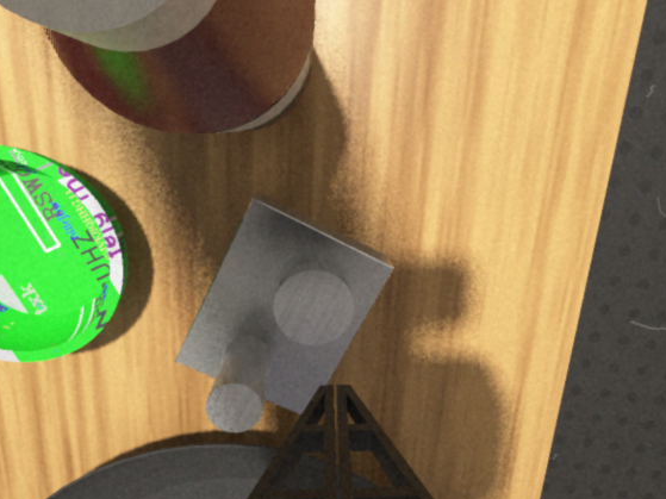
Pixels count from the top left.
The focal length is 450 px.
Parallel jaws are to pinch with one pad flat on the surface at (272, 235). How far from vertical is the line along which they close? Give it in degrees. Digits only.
0

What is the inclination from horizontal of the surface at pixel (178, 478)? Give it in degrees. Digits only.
20

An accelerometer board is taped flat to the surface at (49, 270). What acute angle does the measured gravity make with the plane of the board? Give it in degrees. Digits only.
90

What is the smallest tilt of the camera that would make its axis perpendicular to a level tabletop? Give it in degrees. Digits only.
15

